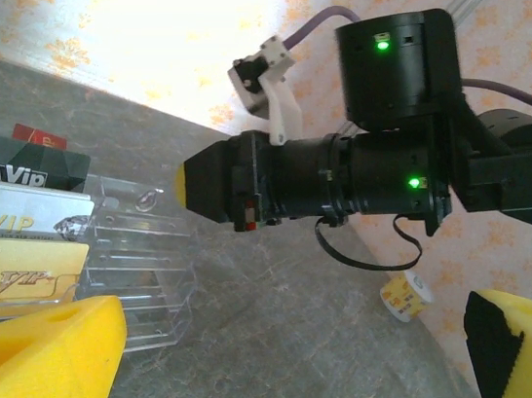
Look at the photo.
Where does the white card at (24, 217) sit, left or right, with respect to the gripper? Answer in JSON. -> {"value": "left"}
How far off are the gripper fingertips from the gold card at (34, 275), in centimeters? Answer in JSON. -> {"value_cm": 24.9}
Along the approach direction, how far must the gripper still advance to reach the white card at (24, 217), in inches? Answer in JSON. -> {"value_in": 5.7}
